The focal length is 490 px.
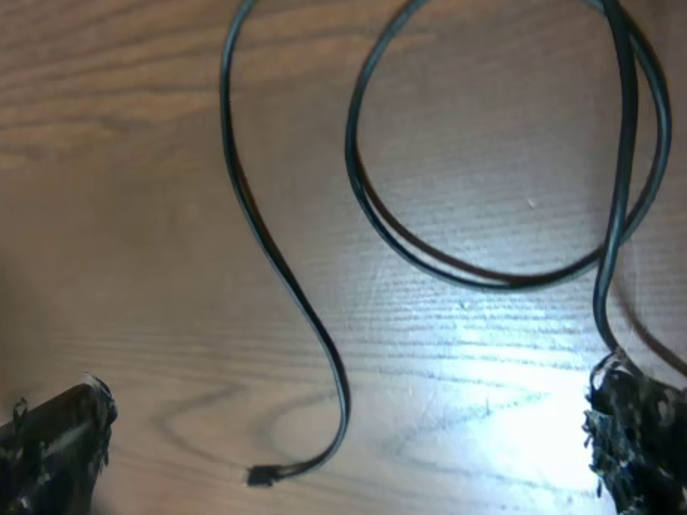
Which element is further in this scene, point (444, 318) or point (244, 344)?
point (244, 344)

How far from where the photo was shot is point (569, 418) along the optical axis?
0.250 metres

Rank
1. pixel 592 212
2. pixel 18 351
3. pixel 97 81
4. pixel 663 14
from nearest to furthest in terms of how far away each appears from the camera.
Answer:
pixel 663 14, pixel 592 212, pixel 97 81, pixel 18 351

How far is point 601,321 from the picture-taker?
0.736ft

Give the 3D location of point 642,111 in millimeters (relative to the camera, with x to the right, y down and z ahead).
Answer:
(119, -58, 192)

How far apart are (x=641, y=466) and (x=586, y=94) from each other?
16.3cm

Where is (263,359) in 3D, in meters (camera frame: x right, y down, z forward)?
(-0.052, 0.066, 0.314)

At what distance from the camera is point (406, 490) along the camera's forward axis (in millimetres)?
308

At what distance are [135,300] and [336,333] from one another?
154 millimetres

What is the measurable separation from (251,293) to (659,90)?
228mm

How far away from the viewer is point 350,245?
0.262m

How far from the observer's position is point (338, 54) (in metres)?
0.229

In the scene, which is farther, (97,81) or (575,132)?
(97,81)

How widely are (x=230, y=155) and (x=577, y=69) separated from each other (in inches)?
6.88

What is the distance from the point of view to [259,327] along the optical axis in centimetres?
30.6

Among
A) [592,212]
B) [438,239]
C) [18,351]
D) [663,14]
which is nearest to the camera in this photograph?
[663,14]

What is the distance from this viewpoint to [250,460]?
0.354 meters

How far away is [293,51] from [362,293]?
131 millimetres

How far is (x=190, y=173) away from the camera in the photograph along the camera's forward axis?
285 millimetres

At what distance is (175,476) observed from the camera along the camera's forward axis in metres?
0.396

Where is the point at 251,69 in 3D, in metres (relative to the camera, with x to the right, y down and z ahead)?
(-0.047, -0.097, 0.247)

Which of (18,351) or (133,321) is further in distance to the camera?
(18,351)

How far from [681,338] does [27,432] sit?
0.246m
